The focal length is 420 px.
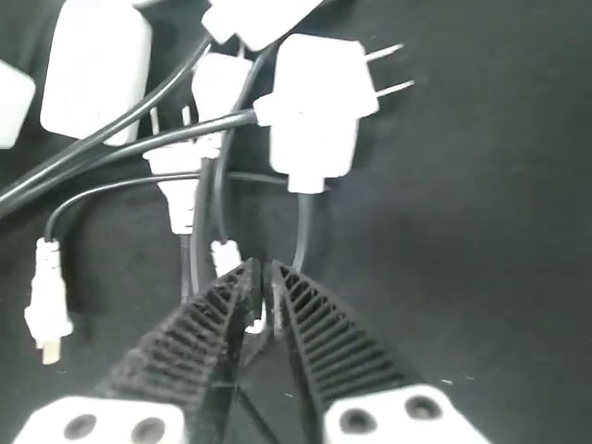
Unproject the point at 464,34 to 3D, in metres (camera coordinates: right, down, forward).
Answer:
(0.069, -0.072, 0.168)

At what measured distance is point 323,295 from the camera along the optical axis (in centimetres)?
11.2

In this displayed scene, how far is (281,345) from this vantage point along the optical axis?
0.645 ft

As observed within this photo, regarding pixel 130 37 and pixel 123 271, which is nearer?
pixel 130 37

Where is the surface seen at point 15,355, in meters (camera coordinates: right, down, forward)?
(-0.126, 0.064, 0.193)

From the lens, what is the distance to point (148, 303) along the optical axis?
0.190 m

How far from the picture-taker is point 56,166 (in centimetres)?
15.7

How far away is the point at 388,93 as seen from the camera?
172 millimetres

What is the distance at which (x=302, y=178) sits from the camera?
0.161m

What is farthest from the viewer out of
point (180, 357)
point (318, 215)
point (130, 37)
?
point (318, 215)

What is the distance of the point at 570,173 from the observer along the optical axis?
0.596 ft

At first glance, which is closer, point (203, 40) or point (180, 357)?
point (180, 357)

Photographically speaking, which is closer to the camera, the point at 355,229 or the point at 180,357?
the point at 180,357

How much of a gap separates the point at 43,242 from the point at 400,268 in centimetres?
15.1

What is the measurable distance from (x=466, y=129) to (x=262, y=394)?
0.499 feet

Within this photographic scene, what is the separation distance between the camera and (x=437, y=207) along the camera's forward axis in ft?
0.601

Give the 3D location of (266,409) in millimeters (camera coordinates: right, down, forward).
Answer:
(-11, 94, 204)

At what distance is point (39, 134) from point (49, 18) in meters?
0.045

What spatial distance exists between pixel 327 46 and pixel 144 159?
3.37 inches

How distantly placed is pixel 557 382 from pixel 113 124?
23.2 cm

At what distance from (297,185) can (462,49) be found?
86 millimetres

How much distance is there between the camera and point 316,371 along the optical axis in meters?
0.088

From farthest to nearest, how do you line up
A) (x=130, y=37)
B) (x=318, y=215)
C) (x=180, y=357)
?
1. (x=318, y=215)
2. (x=130, y=37)
3. (x=180, y=357)
